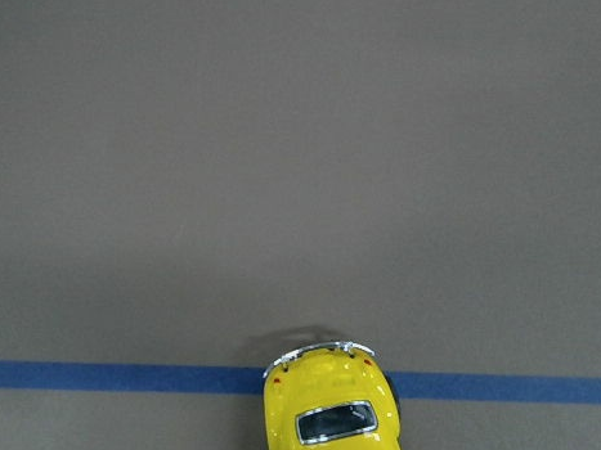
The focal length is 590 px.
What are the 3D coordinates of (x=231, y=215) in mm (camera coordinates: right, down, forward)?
(-27, -4, 233)

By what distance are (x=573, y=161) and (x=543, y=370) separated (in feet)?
0.277

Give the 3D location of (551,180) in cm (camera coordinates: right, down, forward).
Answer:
(10.1, -1.8, 24.2)

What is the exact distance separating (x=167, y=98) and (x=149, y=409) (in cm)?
12.2

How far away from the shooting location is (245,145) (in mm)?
236

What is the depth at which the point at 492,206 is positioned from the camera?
24.0 cm

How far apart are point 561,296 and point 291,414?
0.119 metres

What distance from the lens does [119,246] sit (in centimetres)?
22.9

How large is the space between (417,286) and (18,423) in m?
0.161

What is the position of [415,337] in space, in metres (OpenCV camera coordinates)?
(0.044, 0.044, 0.232)

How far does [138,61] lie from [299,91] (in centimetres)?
6.6

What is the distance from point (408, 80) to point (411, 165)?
0.114ft

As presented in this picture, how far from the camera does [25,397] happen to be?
0.722 ft

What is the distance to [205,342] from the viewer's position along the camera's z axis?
0.227m

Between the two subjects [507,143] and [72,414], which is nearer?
[72,414]

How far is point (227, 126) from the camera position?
23.6cm

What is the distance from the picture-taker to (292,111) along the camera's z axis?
0.239 meters

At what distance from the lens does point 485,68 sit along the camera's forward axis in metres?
0.245

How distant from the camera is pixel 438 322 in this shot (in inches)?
9.19
